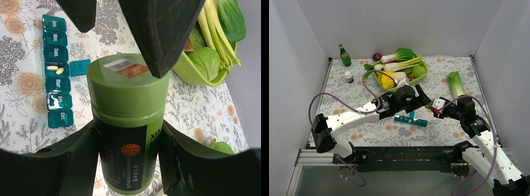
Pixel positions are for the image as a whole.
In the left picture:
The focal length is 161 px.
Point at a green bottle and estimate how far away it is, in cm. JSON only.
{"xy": [124, 122], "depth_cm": 8.9}
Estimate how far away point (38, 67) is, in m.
0.28
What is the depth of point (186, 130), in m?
0.44
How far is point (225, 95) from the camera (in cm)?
56.6
